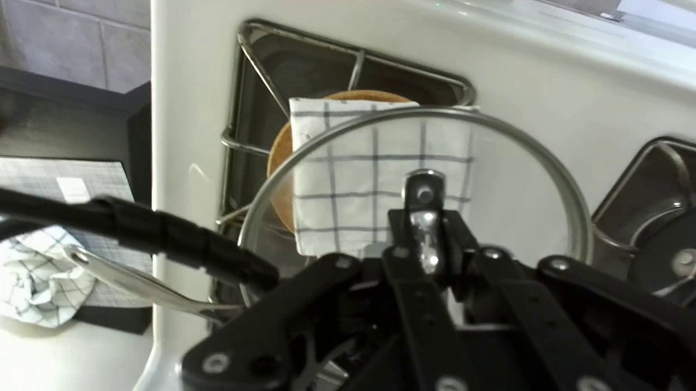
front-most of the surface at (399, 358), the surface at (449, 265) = surface at (399, 358)
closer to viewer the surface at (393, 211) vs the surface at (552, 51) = surface at (393, 211)
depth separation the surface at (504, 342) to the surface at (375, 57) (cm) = 26.1
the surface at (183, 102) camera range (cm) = 38.7
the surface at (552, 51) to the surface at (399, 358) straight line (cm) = 33.6
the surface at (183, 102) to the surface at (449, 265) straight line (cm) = 33.3
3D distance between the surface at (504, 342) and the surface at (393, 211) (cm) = 8.1
